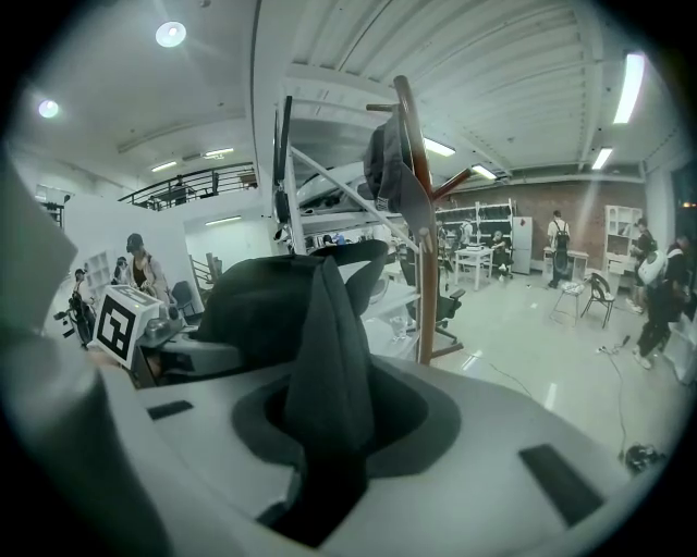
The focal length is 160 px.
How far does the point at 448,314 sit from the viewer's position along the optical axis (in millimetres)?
1571

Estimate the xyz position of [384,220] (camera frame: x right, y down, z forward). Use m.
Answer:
(0.159, -0.230, 0.649)

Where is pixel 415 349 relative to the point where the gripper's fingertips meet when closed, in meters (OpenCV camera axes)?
(0.446, 0.418, 0.845)

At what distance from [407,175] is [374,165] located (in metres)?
0.099

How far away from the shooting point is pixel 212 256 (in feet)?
12.380

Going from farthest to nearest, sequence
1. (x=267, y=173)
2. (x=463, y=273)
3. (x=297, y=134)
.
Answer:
(x=463, y=273)
(x=267, y=173)
(x=297, y=134)

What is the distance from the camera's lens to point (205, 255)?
3585mm

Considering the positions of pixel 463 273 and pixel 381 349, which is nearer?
pixel 381 349

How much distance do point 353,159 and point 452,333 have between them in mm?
2210

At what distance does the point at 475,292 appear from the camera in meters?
2.739

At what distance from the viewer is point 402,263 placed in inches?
67.25

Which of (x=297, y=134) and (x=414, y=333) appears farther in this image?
(x=414, y=333)

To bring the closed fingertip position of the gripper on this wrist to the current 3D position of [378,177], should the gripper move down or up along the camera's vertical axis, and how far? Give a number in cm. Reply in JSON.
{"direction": "up", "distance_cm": 26.2}

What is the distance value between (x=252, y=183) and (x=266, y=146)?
8.924ft

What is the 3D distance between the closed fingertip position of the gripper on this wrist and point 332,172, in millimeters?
686

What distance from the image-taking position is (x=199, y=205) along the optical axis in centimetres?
326.2

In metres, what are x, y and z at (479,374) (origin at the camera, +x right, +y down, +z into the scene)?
(1.289, 0.958, 1.188)

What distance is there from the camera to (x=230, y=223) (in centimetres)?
403.1

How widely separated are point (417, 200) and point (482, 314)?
2743 mm

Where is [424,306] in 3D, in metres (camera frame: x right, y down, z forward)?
(0.183, 0.071, 0.363)

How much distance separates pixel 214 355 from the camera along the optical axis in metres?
0.126

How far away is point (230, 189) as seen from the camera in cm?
376.9

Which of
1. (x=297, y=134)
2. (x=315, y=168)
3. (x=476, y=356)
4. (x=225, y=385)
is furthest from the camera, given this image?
(x=476, y=356)

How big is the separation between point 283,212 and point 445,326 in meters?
2.322

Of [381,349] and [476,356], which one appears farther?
[476,356]

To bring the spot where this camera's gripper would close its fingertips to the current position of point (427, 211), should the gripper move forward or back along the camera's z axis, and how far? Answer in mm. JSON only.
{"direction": "forward", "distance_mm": 148}

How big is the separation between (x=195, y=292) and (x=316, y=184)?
3514 mm
